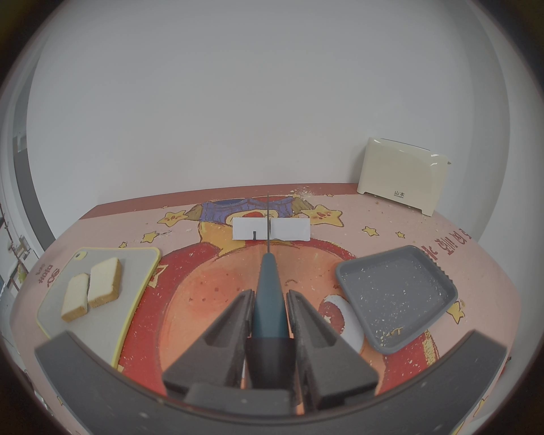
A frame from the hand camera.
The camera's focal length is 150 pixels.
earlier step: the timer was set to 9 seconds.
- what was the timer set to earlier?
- it was set to 9 seconds.
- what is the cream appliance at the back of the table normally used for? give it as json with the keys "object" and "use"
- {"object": "toaster", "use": "toasting slices of bread"}
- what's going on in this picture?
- a gripper holding a long thin tool with a dark blue-grey handle is over a table with a colourful cartoon cover, with two pieces of bread on a board, a grey tray and a cream toaster around it.
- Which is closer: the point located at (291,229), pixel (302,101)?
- The point located at (291,229), by the look of it.
